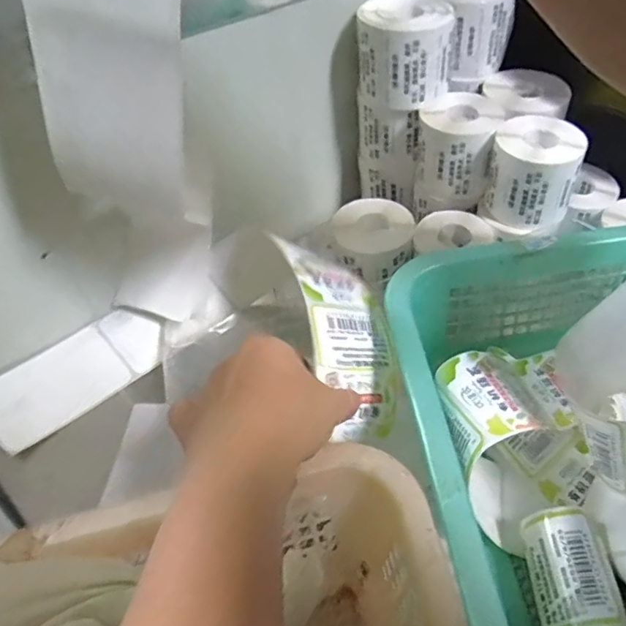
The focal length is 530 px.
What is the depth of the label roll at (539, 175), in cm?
42.2
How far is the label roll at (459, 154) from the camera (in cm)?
44.7
